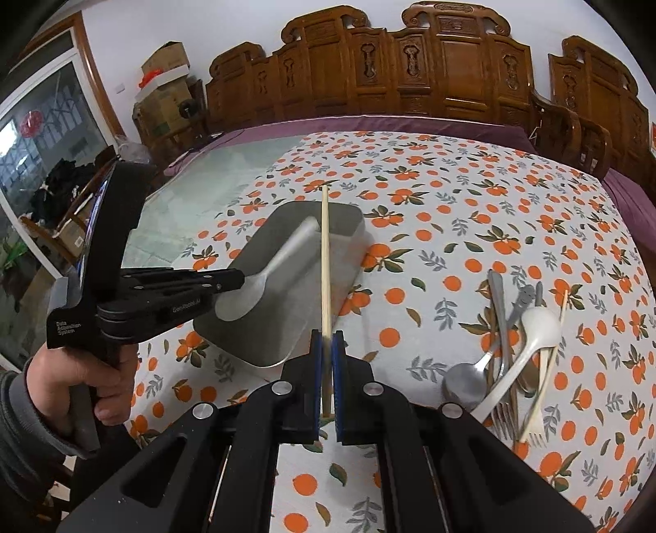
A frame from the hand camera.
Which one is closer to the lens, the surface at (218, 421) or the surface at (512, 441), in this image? The surface at (218, 421).
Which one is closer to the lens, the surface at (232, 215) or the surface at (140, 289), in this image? The surface at (140, 289).
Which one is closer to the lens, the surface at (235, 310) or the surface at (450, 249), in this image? The surface at (235, 310).
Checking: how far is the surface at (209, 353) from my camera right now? Approx. 26 cm.
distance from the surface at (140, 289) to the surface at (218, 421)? Approx. 12 cm.
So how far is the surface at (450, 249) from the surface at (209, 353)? Approx. 31 cm.
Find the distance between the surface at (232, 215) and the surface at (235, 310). Approx. 28 cm.
